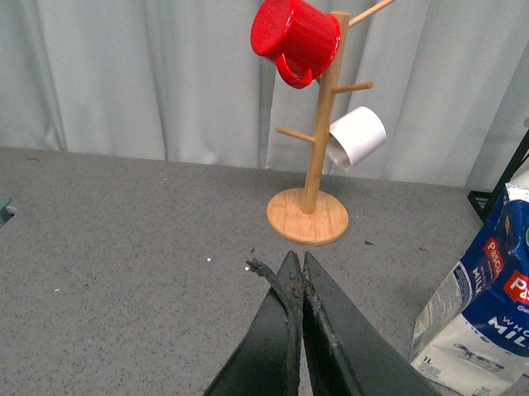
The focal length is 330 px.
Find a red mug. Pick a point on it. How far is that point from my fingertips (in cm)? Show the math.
Where the fingertips would meet: pixel (297, 263), depth ≈ 10.2 cm
Red mug: pixel (298, 36), depth ≈ 32.5 cm
Ahead = object depth - fingertip depth = 32.5 - 10.2 = 22.3 cm
Right of the fingertips ≈ 2.4 cm
Down from the fingertips ≈ -18.4 cm
Distance = √(ahead² + right² + down²) = √(22.3² + 2.4² + (-18.4)²) = 29.0 cm
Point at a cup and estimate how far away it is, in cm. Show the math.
Location: (359, 132)
Opposite edges: (330, 157), (377, 116)
Apparent size = √((377 - 330)² + (157 - 116)²) = 62 px
Actual size ≈ 8.9 cm
Distance from the camera = focal length × actual size / apparent size = 330 × 8.9 / 62 = 47.4 cm
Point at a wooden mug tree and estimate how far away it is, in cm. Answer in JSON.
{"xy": [307, 216], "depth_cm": 51.8}
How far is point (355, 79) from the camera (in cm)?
52.7
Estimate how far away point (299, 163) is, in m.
0.634
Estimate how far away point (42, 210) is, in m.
0.512
